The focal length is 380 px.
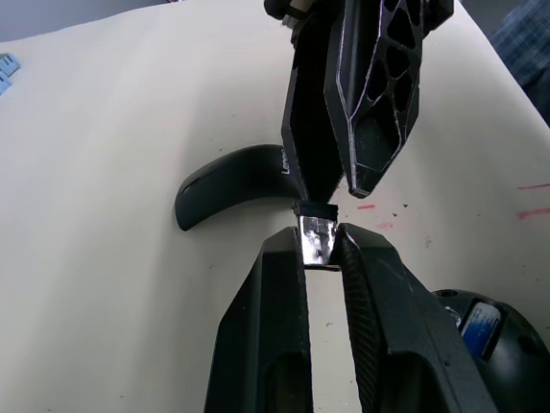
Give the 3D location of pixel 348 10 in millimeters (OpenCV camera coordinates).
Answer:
(22, -57, 108)

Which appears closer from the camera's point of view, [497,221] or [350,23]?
[350,23]

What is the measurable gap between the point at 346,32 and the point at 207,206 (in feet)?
0.586

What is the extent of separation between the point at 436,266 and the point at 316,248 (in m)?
0.145

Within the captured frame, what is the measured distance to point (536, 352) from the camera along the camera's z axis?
0.158 meters

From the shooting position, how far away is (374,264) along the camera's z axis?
75 millimetres

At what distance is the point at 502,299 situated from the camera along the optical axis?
0.648ft

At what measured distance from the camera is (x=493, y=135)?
0.888ft

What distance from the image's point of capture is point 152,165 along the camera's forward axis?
0.341 m

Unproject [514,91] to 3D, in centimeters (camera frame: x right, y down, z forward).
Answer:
(19.2, -9.2, 29.5)

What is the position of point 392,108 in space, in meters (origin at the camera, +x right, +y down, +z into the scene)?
(0.033, -0.028, 0.107)

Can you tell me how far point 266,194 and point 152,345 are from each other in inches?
4.63

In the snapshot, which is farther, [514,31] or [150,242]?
[514,31]

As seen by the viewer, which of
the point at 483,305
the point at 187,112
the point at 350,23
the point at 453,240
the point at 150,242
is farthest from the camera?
the point at 187,112

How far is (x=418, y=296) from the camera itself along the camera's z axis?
6.9 cm

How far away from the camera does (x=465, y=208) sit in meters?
0.238

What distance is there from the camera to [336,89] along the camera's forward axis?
10.5cm

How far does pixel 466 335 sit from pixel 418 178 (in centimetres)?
12.3

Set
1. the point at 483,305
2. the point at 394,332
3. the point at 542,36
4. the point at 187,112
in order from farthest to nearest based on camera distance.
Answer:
1. the point at 542,36
2. the point at 187,112
3. the point at 483,305
4. the point at 394,332

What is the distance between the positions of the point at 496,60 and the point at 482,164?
0.128 m

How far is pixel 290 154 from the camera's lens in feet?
0.463

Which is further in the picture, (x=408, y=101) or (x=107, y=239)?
(x=107, y=239)

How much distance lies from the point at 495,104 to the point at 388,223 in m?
0.144
